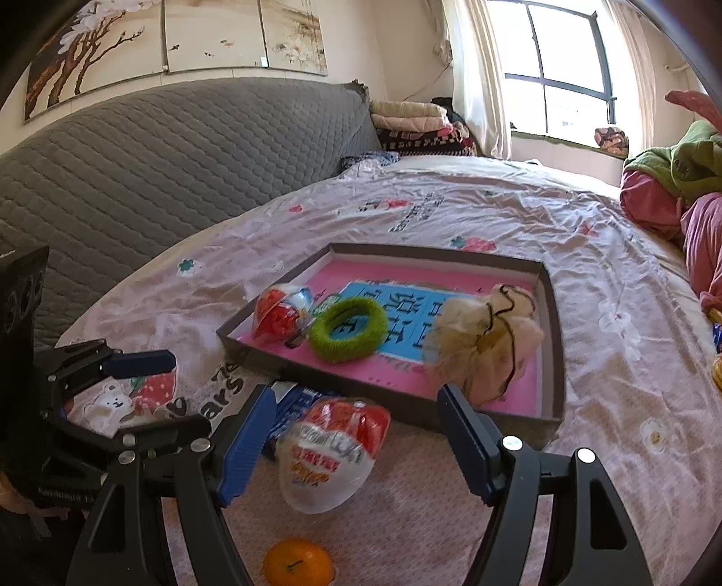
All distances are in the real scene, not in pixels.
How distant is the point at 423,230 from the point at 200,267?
432 mm

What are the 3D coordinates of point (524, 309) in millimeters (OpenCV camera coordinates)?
(116, -4, 170)

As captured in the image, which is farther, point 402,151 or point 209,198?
point 402,151

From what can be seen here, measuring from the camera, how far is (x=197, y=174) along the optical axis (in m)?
0.677

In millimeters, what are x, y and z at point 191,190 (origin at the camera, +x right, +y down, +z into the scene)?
(-511, -383, 672)

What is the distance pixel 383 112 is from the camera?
1530 mm

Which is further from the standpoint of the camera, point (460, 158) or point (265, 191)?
point (460, 158)

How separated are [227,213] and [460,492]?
0.943m

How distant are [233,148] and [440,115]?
141.7 centimetres

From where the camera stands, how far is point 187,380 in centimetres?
23.6

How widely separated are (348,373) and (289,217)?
19.86 inches

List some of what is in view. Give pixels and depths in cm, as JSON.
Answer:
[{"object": "grey quilted headboard", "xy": [158, 149], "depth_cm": 54.0}]

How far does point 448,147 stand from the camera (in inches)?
61.14

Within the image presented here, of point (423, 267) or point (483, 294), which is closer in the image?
point (483, 294)

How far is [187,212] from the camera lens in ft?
2.215

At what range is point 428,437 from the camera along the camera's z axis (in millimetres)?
170

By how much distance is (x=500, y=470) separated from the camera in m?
0.064

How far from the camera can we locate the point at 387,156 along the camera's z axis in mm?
1369
